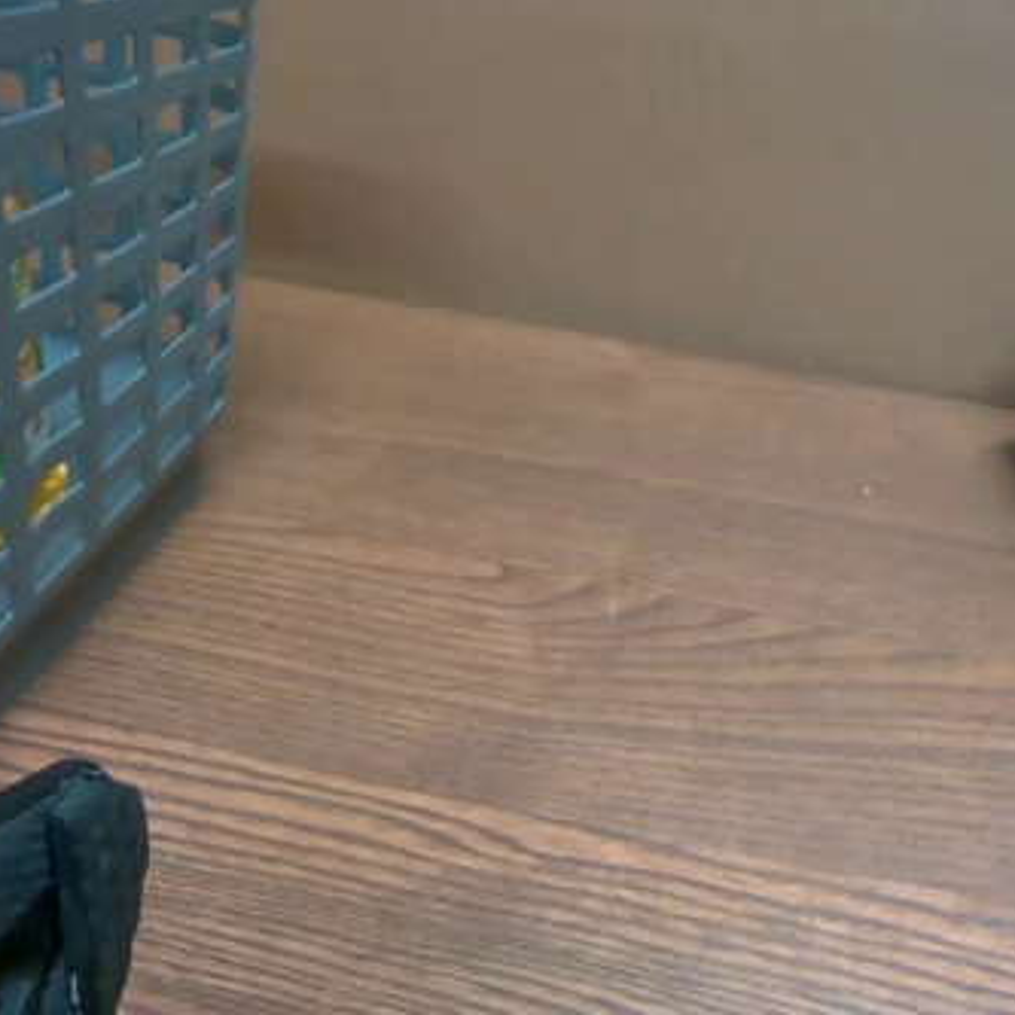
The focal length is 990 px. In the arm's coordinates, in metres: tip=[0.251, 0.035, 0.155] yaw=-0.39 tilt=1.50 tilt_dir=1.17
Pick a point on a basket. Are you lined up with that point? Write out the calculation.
Basket: pixel (89, 41)
Where the gripper would land, going straight down: below the picture
Offset right in the picture: about -0.135 m
Offset up in the picture: about 0.203 m
Picture right, in the arm's axes = (cos(yaw), sin(yaw)) = (cos(-0.39), sin(-0.39)) = (0.925, -0.380)
Picture up, in the arm's axes = (-sin(yaw), cos(yaw)) = (0.380, 0.925)
Move = offset right * picture right + offset up * picture up = -0.135 * (0.925, -0.380) + 0.203 * (0.380, 0.925) = (-0.048, 0.239) m
New position = tip + move = (0.251, 0.035) + (-0.048, 0.239) = (0.203, 0.274) m
Distance to move = sqrt((-0.048)^2 + 0.239^2) = 0.244 m
Lined up (within 0.02 m)? 0.244 >= 0.02, so no
